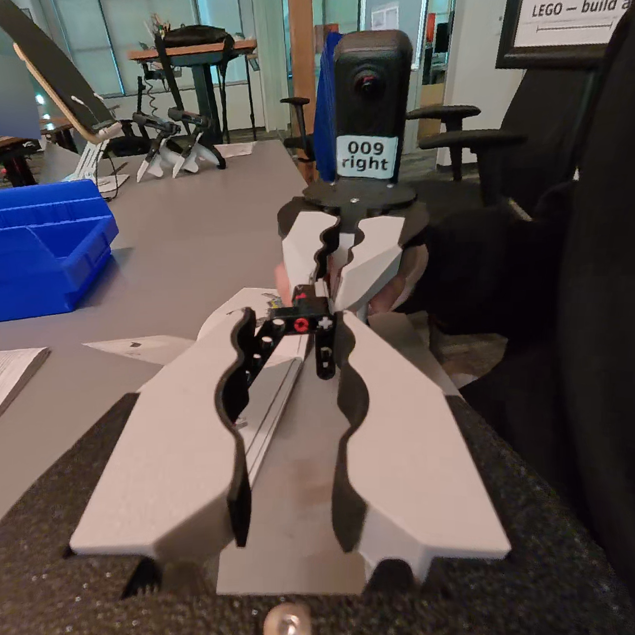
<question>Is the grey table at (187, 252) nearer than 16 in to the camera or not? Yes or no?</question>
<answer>no</answer>
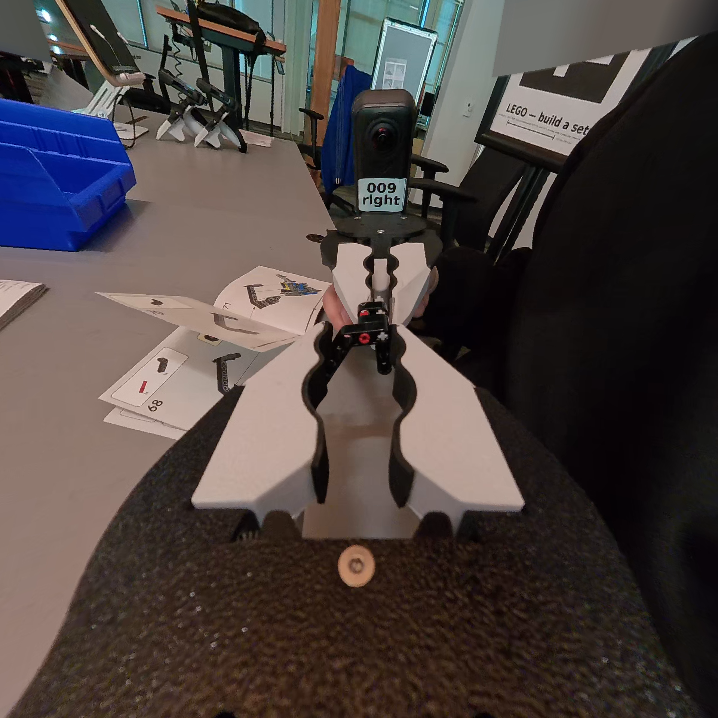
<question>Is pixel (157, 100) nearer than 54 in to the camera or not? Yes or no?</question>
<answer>no</answer>
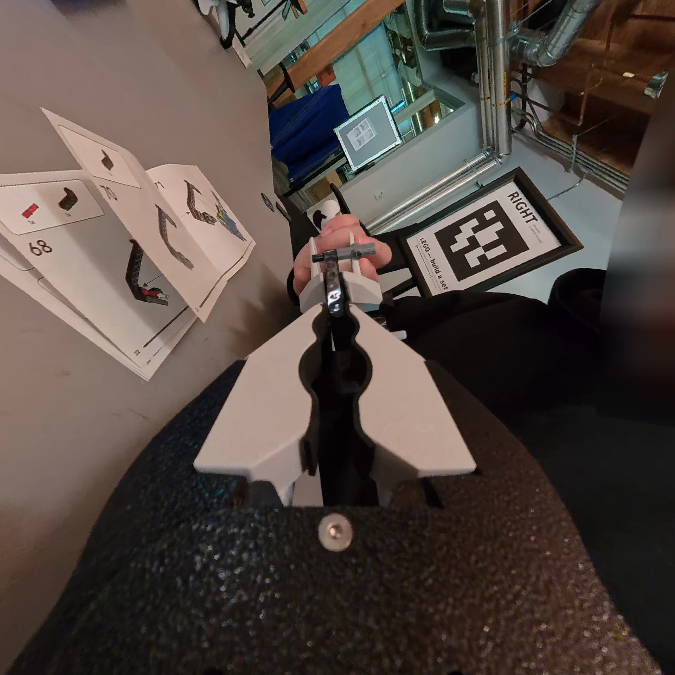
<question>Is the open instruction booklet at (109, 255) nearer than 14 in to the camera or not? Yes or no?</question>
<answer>yes</answer>
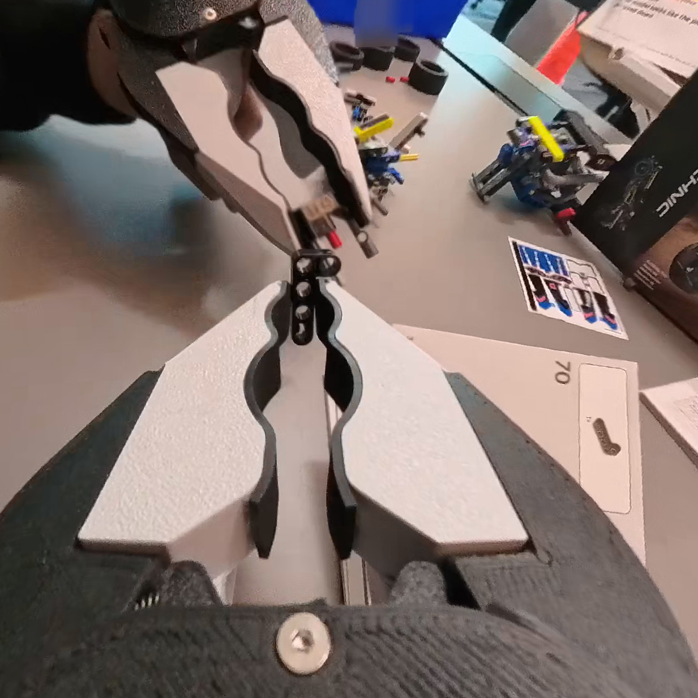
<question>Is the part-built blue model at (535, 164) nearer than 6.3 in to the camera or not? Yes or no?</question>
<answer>no</answer>
